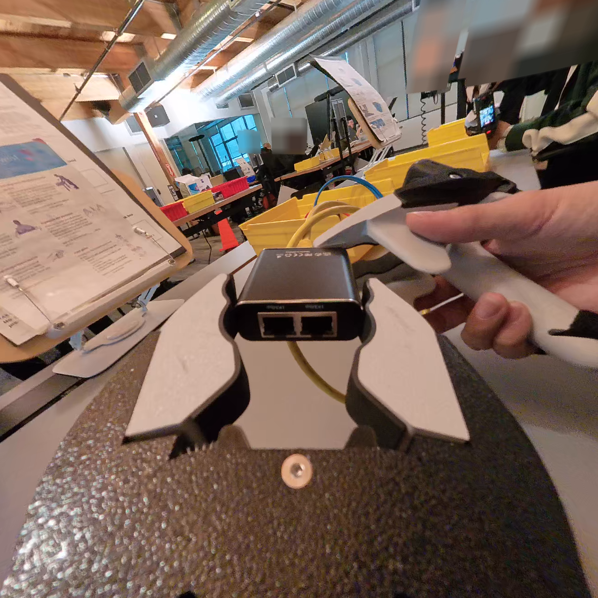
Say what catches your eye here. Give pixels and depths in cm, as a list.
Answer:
- little black switch (299, 291): 10.2 cm
- grey worktop (533, 414): 18.0 cm

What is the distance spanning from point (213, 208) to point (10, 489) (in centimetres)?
189.5

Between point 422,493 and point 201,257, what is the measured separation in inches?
169.21

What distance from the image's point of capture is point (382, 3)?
456.0 centimetres

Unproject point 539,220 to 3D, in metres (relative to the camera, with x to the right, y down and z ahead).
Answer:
(0.122, -0.040, 0.127)

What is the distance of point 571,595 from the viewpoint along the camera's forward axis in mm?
39

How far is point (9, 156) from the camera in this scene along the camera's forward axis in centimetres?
39.4

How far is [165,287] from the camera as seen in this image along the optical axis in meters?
2.010

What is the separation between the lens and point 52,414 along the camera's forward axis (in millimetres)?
356

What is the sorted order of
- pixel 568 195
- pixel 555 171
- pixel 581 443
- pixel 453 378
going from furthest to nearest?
pixel 555 171
pixel 581 443
pixel 568 195
pixel 453 378

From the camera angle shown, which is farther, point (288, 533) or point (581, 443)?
point (581, 443)

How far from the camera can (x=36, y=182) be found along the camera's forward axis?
1.310ft

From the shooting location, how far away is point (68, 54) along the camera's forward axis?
13.082 feet

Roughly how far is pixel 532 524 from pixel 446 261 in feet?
0.363

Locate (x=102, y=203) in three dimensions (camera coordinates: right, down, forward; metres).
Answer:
(-0.353, -0.172, 0.452)

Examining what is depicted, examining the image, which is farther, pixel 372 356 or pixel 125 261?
pixel 125 261

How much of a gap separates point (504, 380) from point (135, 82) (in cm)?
651.7

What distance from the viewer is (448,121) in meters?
4.475
